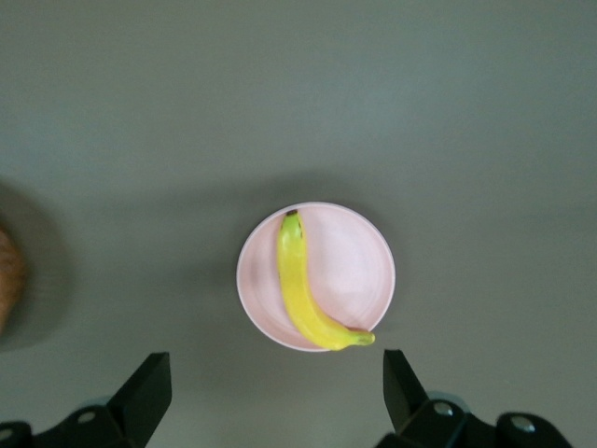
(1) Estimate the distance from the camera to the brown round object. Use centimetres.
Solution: 46 cm.
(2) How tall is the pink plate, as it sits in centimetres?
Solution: 2 cm.
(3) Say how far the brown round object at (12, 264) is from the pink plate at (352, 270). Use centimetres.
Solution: 44 cm.
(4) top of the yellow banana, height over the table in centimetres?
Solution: 3 cm.
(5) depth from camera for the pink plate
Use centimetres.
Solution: 46 cm.
